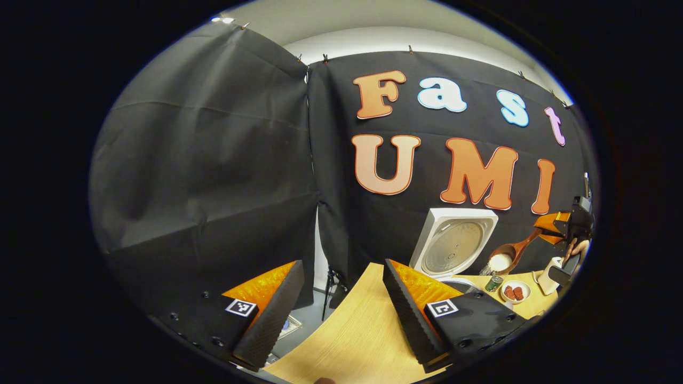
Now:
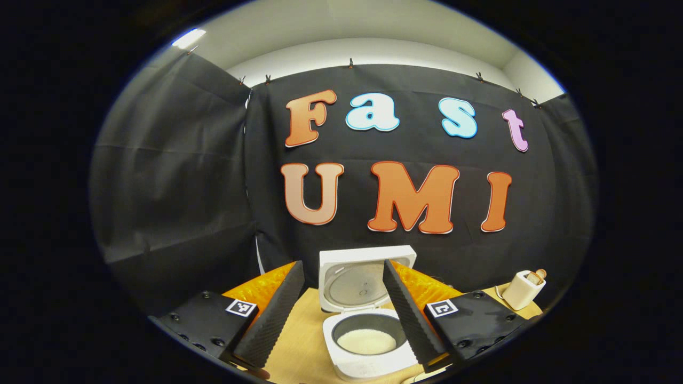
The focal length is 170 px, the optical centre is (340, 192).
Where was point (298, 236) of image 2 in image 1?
[363, 207]
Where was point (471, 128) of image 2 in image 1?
[524, 119]
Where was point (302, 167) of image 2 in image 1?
[376, 138]
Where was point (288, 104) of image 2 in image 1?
[355, 80]
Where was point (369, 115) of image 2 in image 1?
[439, 96]
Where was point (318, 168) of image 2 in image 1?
[394, 140]
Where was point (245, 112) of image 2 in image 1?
[306, 86]
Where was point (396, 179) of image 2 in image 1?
[467, 154]
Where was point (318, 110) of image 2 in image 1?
[389, 88]
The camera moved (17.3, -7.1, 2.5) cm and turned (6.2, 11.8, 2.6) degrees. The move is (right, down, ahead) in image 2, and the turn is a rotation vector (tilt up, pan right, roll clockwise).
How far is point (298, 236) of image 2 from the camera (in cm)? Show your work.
Match in image 1: (363, 207)
Lens distortion: too large to triangulate
Depth by eye ≈ 78.9 cm
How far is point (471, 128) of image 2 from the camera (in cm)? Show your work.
Match in image 1: (524, 119)
Lens distortion: too large to triangulate
Depth by eye ≈ 54.4 cm
